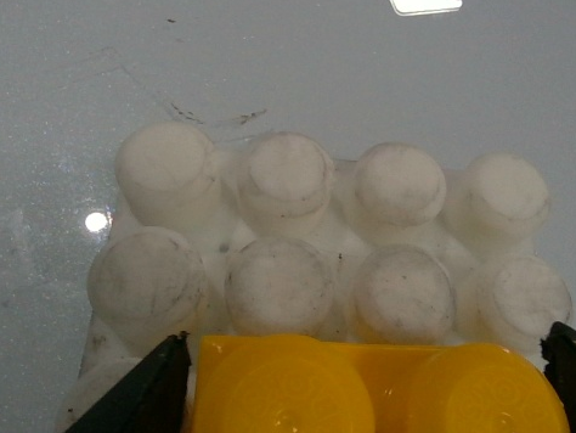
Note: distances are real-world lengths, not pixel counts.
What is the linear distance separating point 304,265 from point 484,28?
15.6 centimetres

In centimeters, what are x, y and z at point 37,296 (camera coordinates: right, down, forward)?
(-7.2, 2.3, 14.1)

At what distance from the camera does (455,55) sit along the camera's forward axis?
0.653 ft

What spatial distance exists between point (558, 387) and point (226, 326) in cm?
7.3

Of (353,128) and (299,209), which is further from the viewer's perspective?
(353,128)

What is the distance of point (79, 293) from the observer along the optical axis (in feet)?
0.47

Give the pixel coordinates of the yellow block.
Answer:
[377,420]

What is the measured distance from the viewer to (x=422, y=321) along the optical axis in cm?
10.7

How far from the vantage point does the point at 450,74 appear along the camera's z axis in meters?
0.19

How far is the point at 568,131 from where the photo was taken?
185 millimetres

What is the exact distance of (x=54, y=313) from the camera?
0.457 feet

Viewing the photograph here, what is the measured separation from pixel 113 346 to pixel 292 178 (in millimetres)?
59

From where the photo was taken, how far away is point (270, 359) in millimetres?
71

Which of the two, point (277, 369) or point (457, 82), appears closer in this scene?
point (277, 369)

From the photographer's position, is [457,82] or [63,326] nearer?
[63,326]

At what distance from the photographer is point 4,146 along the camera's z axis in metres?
0.16

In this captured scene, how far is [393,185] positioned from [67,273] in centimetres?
9.7

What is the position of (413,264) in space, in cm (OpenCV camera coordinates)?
(3.0, 1.1, 11.5)
